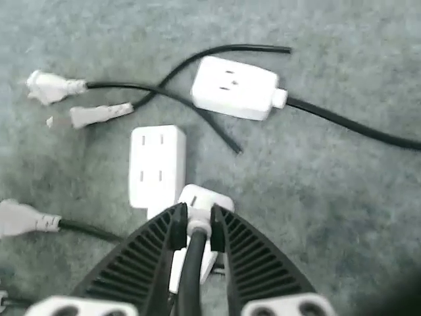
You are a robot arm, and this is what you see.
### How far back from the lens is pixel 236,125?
197 millimetres.

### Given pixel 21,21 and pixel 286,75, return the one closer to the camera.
Pixel 286,75.

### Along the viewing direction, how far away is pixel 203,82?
185 millimetres.

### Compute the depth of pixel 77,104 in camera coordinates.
221 millimetres.

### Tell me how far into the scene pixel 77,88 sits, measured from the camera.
210 millimetres.

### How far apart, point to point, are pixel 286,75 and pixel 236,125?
49 millimetres.

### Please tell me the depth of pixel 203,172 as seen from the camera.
192 millimetres.

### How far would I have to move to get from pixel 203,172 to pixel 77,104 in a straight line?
110 millimetres.

